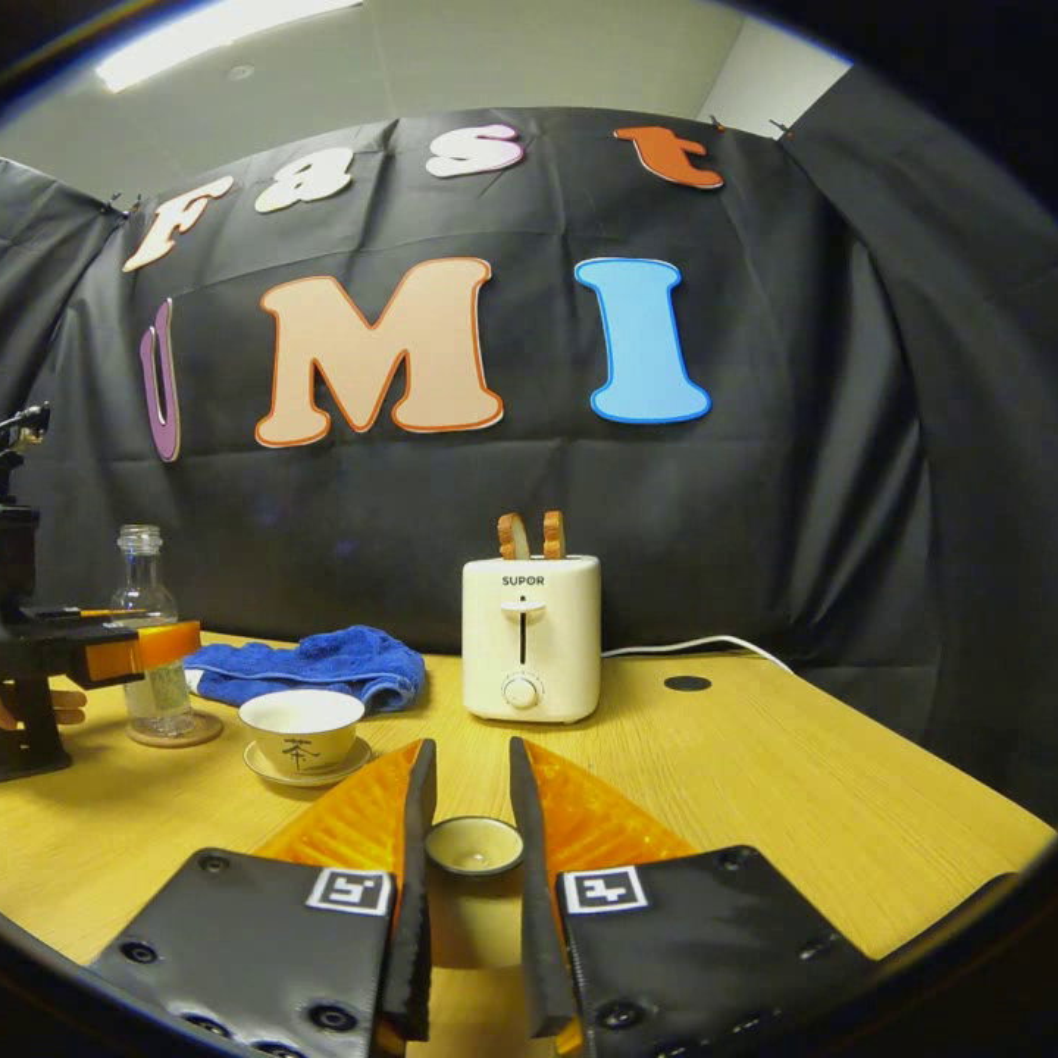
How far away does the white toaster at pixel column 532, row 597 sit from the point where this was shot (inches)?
The white toaster at pixel column 532, row 597 sits about 15.5 in away.
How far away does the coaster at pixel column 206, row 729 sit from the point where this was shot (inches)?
The coaster at pixel column 206, row 729 sits about 13.5 in away.
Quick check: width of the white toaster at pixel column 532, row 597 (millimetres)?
Looks like 126 mm.
